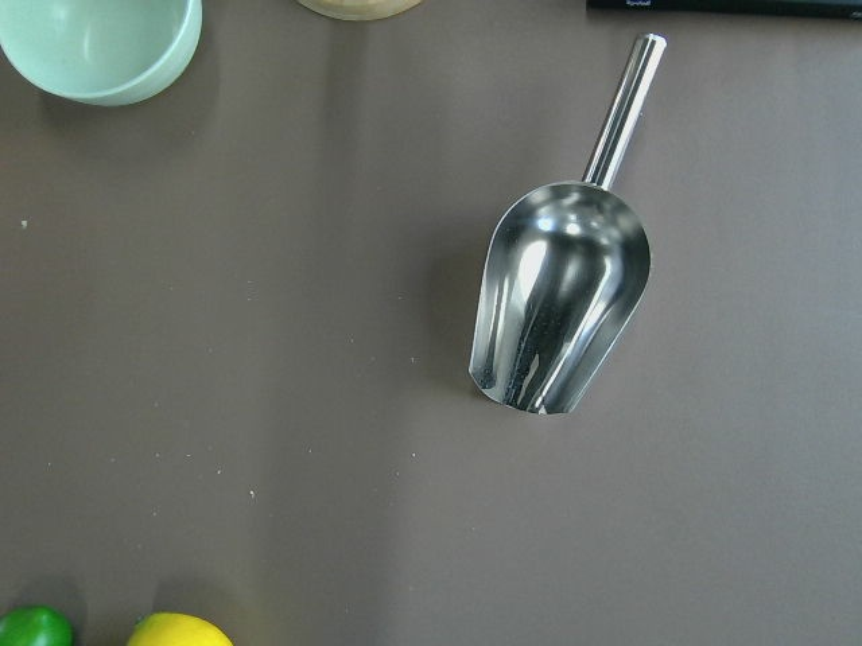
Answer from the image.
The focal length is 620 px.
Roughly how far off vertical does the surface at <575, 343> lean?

Approx. 85 degrees.

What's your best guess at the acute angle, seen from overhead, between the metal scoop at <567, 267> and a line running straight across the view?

Approx. 75 degrees.

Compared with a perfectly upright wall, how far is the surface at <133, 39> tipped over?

Approx. 88 degrees.

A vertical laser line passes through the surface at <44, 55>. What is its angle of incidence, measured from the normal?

Approx. 60 degrees.

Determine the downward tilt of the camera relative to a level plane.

Approx. 84 degrees.

